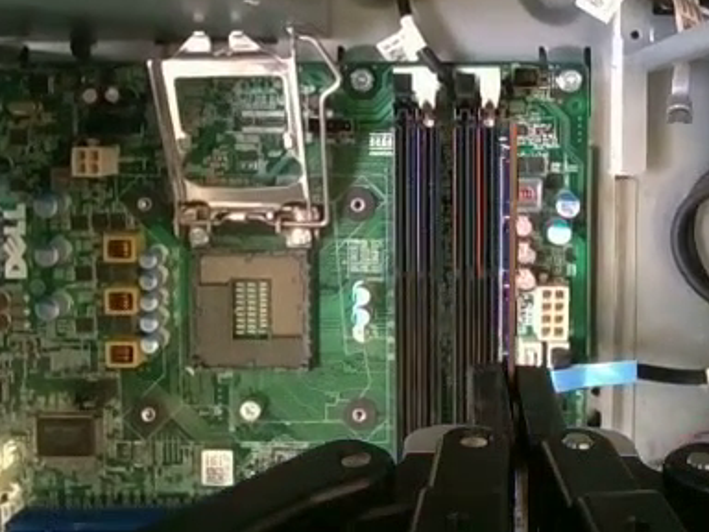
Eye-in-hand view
(1) Rotate the picture 90 degrees clockwise: which edge, bottom or top, is the ram now closer to?
1: bottom 2: top
Solution: 1: bottom
(2) To give the cpu socket more sideways clearance from the ram, which way should the cpu socket be slid in the image, right or left?
1: right 2: left
Solution: 2: left
(3) If you covered the left half of this photo with your hand, would most of the cpu socket still be visible?
1: no 2: yes
Solution: 1: no
